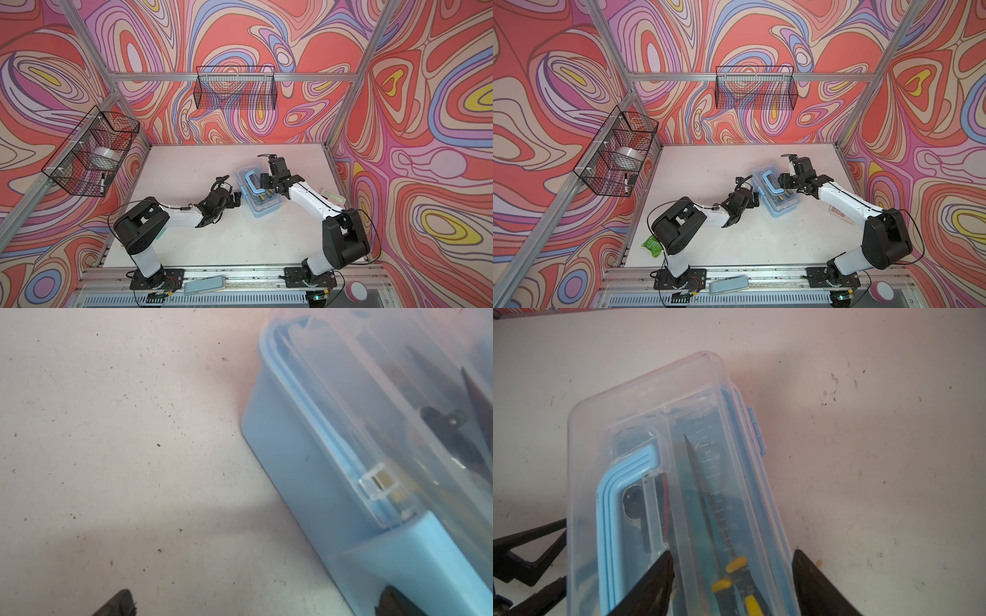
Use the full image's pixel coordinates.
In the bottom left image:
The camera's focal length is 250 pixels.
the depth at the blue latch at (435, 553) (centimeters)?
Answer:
7.7 cm
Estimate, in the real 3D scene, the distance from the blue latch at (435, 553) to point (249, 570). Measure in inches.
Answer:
3.7 in
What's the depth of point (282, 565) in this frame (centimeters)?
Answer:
15.0 cm
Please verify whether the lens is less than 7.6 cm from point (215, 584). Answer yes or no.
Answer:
no
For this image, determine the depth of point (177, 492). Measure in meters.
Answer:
0.150 m
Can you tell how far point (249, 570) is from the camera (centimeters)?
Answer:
14.4 cm
